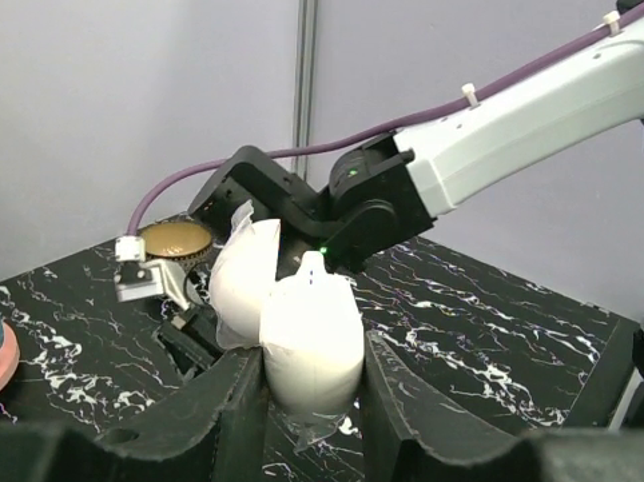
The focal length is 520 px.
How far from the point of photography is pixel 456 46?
2.813 ft

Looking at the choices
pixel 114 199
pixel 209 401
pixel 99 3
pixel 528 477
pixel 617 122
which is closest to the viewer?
pixel 528 477

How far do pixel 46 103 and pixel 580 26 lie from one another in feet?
2.422

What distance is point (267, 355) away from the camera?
11.8cm

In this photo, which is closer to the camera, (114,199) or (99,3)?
(99,3)

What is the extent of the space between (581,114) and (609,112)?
0.018 m

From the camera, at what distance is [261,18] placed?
3.080ft

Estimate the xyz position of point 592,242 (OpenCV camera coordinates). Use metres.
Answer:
(0.429, 0.003, 0.824)

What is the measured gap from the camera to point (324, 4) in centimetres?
98.6

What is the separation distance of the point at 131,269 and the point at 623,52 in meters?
0.365

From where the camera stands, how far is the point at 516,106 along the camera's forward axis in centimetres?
34.2

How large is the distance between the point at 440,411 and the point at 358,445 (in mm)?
482

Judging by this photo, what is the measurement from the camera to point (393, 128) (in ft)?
1.326

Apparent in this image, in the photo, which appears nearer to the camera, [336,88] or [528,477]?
[528,477]

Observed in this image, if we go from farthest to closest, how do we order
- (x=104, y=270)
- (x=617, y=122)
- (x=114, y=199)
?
1. (x=114, y=199)
2. (x=104, y=270)
3. (x=617, y=122)

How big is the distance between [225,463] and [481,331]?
69.4cm

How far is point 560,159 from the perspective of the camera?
0.813 metres

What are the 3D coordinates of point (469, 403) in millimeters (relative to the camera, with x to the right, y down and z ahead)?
(171, 189, 593)

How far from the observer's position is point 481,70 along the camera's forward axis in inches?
33.26

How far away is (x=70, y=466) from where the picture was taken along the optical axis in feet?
0.107

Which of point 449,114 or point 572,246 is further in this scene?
point 572,246

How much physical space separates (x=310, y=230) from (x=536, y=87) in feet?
0.576

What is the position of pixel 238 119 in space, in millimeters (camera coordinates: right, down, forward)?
(-156, -226, 988)
